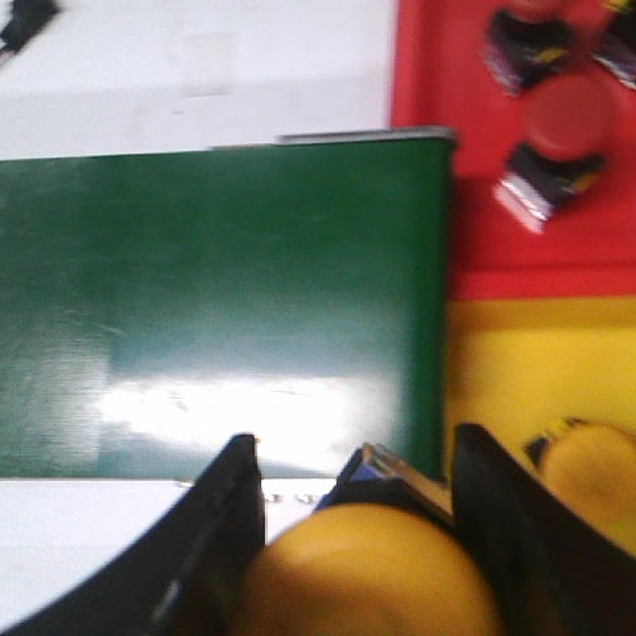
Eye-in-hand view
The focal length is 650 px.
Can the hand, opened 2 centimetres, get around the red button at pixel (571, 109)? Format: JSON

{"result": false}

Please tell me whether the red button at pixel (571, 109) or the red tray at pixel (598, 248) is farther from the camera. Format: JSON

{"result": "red tray"}

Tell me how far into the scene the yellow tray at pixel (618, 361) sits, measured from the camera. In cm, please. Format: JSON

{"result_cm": 31.8}

